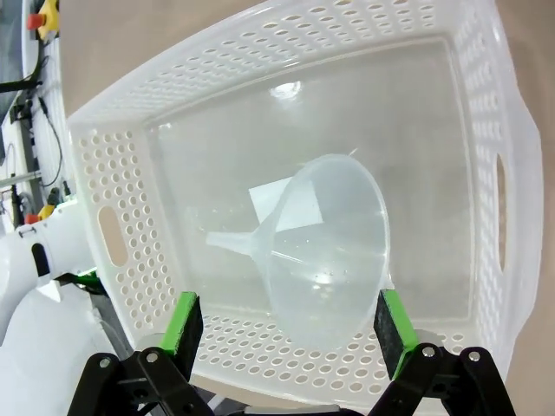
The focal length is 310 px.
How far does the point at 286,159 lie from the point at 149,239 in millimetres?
153

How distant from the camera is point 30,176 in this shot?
692 millimetres

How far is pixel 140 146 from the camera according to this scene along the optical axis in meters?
0.268

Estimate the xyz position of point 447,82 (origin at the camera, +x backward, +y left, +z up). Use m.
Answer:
(-0.155, -0.099, 0.076)

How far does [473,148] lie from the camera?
15.9 centimetres

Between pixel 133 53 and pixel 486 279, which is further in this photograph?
pixel 133 53

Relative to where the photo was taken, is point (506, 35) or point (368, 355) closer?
point (506, 35)

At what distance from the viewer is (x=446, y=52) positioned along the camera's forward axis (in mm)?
149

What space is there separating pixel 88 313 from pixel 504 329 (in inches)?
109.69

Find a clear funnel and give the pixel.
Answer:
[326, 243]

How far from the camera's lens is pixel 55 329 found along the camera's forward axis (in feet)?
6.266

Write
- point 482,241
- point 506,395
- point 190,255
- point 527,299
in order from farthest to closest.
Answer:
point 190,255
point 482,241
point 527,299
point 506,395

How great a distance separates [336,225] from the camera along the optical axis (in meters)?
0.208

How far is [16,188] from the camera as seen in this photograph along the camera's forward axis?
2.280 ft

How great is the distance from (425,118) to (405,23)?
0.059 meters

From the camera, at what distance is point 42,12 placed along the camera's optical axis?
1.470ft

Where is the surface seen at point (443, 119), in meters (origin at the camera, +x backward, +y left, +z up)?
(-0.163, -0.097, 0.055)

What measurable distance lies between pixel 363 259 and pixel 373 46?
0.138 meters
